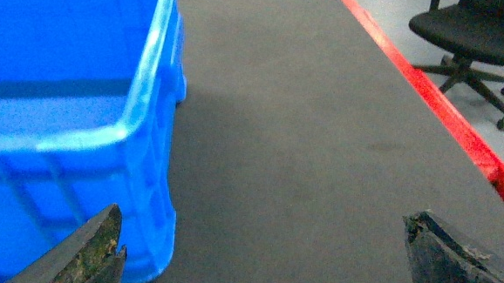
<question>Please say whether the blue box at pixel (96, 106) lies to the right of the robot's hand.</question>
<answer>nope</answer>
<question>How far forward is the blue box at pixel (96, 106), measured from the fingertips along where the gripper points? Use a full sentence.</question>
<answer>In the pointing direction, the distance still to close between the jaws and the blue box at pixel (96, 106) is 34 cm.</answer>
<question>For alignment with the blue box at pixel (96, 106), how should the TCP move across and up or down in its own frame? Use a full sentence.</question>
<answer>To center the blue box at pixel (96, 106) on the tool axis, the gripper moves 19 cm to the left and 13 cm down.</answer>
